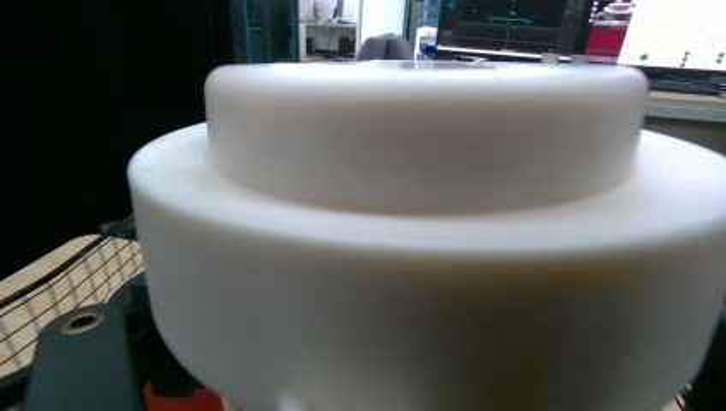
From where the picture was taken, the desk at pixel x=668, y=95 is about 1.3 m away.
The segment joining the desk at pixel x=668, y=95 and the spot at pixel x=26, y=132 has a length of 2.1 m.
The spot at pixel x=76, y=303 lies at roughly 0.4 m from the camera.
